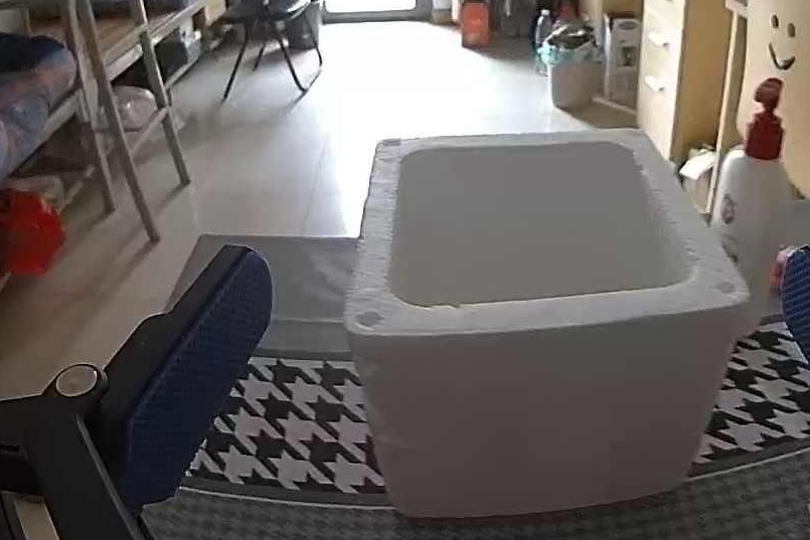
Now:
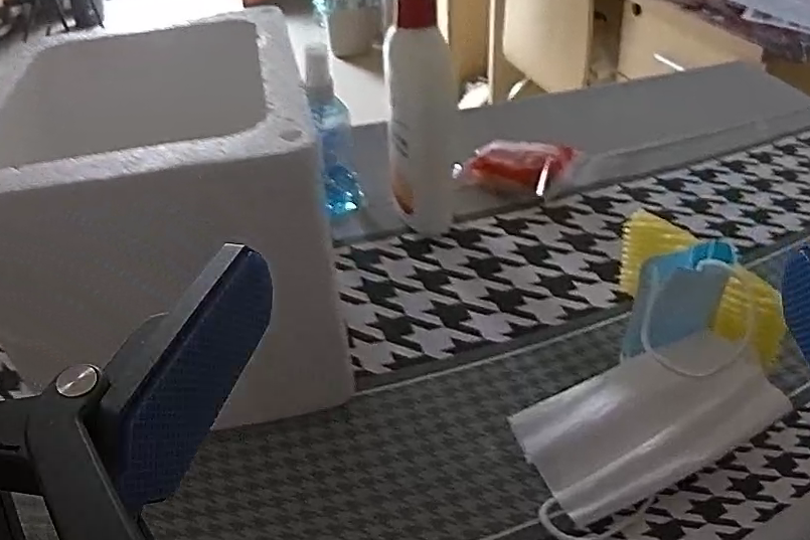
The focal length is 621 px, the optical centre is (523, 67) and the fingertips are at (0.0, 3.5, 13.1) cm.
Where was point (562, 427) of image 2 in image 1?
out of view
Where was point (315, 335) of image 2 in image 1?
[679, 443]
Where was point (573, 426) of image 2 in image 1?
out of view
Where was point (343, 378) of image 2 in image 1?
[685, 471]
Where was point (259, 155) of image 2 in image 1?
[703, 308]
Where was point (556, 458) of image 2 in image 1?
out of view
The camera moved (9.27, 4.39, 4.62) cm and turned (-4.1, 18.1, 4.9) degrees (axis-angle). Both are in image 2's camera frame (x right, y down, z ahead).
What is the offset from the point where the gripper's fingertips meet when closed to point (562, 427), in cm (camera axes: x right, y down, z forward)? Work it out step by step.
Match in image 1: out of view, so can't triangulate
Depth ~ 23.8 cm
Right of the camera ~ 1.7 cm
Down from the camera ~ 15.7 cm
Offset = (right, down, depth) - fingertips = (1.7, 15.7, 23.8) - (0.0, 3.5, 13.1) = (1.7, 12.2, 10.7) cm
Between the fingers? no
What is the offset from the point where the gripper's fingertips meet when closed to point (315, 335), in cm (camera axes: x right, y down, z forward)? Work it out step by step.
Match in image 1: (679, 443)
Lens distortion: too large to triangulate
Depth ~ 22.8 cm
Right of the camera ~ -8.6 cm
Down from the camera ~ 11.0 cm
Offset = (right, down, depth) - fingertips = (-8.6, 11.0, 22.8) - (0.0, 3.5, 13.1) = (-8.6, 7.5, 9.7) cm
Between the fingers? no
